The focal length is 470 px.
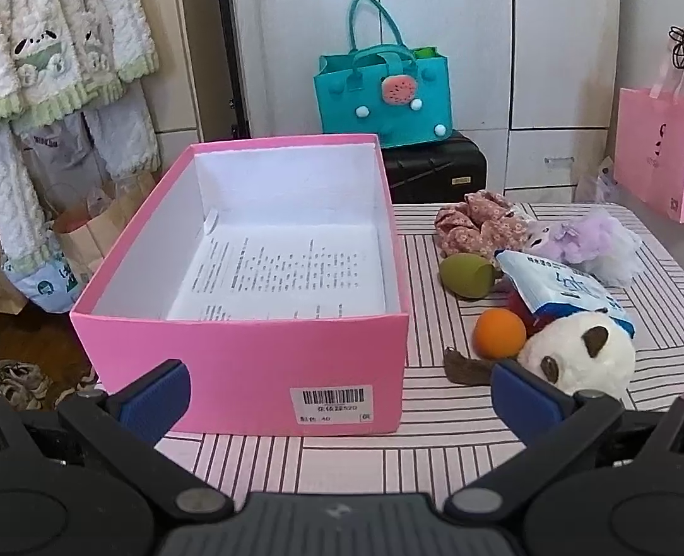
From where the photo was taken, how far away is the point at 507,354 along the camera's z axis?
343mm

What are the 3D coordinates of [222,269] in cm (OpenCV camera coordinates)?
(-12.2, -0.9, 47.0)

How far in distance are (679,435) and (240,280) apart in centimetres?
42.0

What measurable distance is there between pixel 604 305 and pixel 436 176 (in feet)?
2.365

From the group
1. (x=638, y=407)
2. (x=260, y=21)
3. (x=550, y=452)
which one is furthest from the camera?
(x=260, y=21)

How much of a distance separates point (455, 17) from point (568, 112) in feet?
1.412

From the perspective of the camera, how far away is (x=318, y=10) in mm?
996

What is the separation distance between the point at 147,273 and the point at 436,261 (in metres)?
0.277

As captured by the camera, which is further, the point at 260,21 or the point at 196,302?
the point at 260,21

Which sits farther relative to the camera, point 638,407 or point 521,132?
point 521,132

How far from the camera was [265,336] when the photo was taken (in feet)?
0.823

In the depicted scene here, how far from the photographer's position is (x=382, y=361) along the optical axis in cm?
26.2

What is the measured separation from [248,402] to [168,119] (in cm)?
117.5

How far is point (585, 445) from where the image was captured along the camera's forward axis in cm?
7.3

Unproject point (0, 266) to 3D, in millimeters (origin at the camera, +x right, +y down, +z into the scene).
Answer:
(-1011, -21, 1132)

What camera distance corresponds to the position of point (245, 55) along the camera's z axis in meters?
1.047

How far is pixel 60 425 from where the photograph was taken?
0.083m

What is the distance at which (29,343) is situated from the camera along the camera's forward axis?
1313 millimetres

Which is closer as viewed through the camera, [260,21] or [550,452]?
[550,452]

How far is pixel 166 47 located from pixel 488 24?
855 mm

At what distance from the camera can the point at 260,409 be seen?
0.291m

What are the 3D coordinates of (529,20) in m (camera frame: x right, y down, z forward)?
(0.490, -0.659, 1.017)

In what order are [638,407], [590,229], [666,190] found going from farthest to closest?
[666,190]
[590,229]
[638,407]
